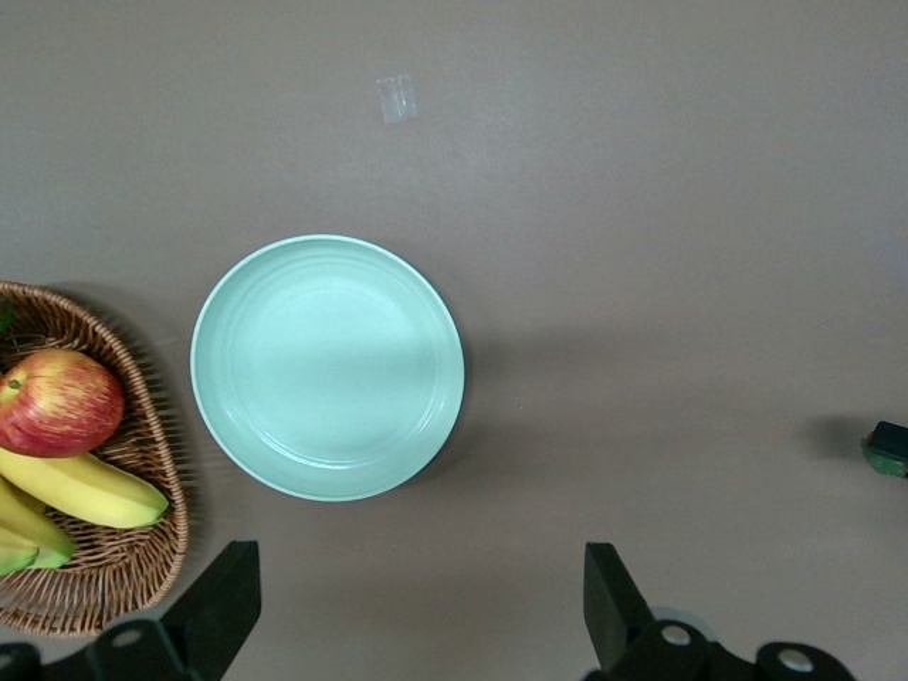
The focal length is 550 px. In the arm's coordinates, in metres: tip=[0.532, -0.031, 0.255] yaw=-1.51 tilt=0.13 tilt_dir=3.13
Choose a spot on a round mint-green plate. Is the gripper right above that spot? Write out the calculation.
Round mint-green plate: at (327, 361)
Spot straight below the gripper: (447, 360)
Error right in the picture ≈ -0.090 m
Error up in the picture ≈ -0.002 m
Picture right, in the arm's axes = (cos(yaw), sin(yaw)) = (cos(-1.51), sin(-1.51)) = (0.061, -0.998)
Picture up, in the arm's axes = (-sin(yaw), cos(yaw)) = (0.998, 0.061)
Move = error right × picture right + error up × picture up = -0.090 × (0.061, -0.998) + (-0.002) × (0.998, 0.061) = (-0.007, 0.090) m
Target = tip + move = (0.532, -0.031) + (-0.007, 0.090) = (0.525, 0.059) m
Distance to move = √((-0.007)² + 0.090²) = 0.090 m
Lined up (within 0.02 m)? 0.090 ≥ 0.02, so no
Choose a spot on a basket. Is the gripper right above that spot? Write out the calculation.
Basket: at (121, 571)
Spot straight below the gripper: (447, 360)
Error right in the picture ≈ -0.267 m
Error up in the picture ≈ -0.170 m
Picture right, in the arm's axes = (cos(yaw), sin(yaw)) = (cos(-1.51), sin(-1.51)) = (0.061, -0.998)
Picture up, in the arm's axes = (-sin(yaw), cos(yaw)) = (0.998, 0.061)
Move = error right × picture right + error up × picture up = -0.267 × (0.061, -0.998) + (-0.170) × (0.998, 0.061) = (-0.186, 0.256) m
Target = tip + move = (0.532, -0.031) + (-0.186, 0.256) = (0.346, 0.225) m
Distance to move = √((-0.186)² + 0.256²) = 0.316 m
Lined up (within 0.02 m)? 0.316 ≥ 0.02, so no
